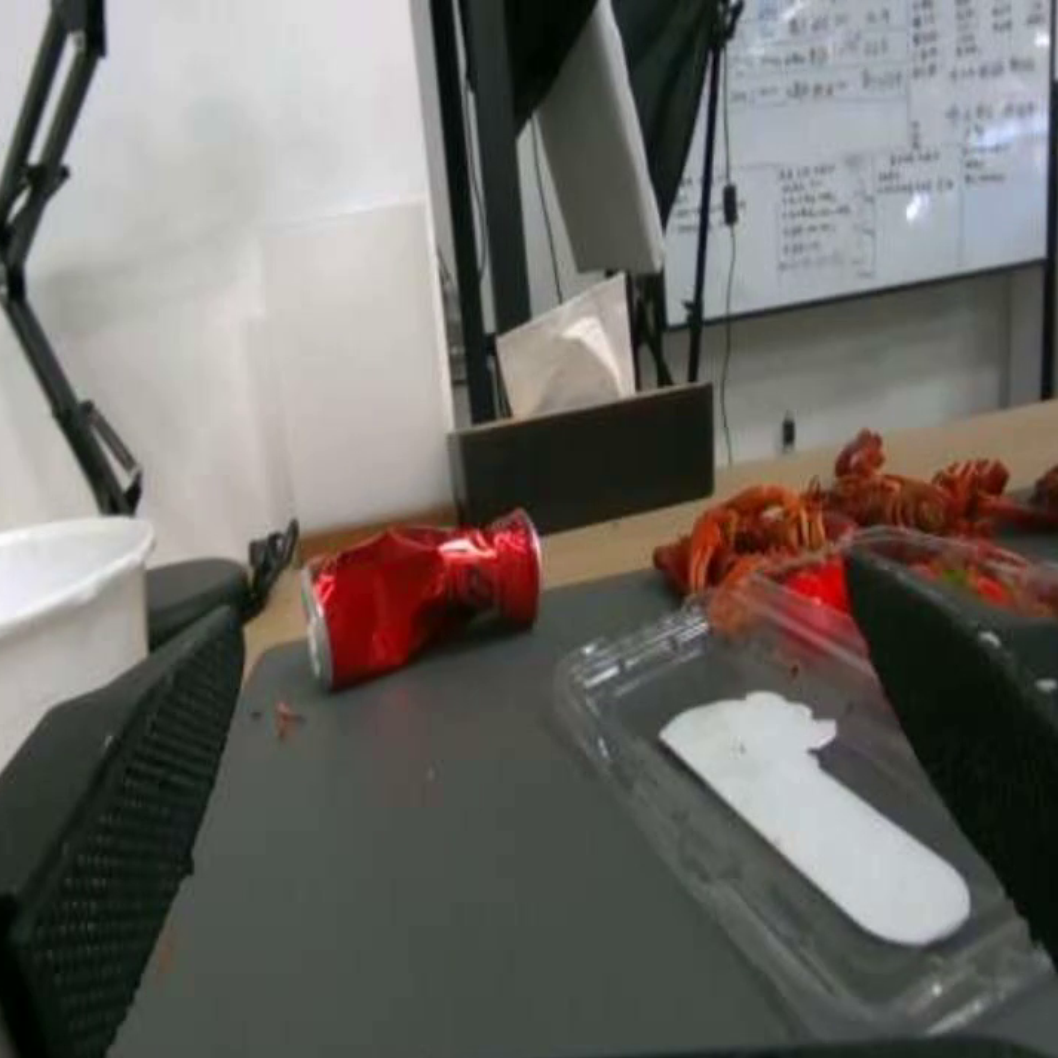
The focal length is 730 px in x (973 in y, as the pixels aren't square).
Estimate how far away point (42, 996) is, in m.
0.068
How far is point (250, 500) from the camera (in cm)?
71.4
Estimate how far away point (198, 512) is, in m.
0.710
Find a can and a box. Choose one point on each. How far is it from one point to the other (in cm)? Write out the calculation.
Can: at (419, 589), depth ≈ 41.1 cm
Box: at (793, 803), depth ≈ 25.3 cm
Difference in the image plane ≈ 15.2 cm
Depth difference = 41.1 - 25.3 = 15.8 cm
Total distance = √(difference in the image plane² + depth difference²) = √(15.2² + 15.8²) = 21.9 cm
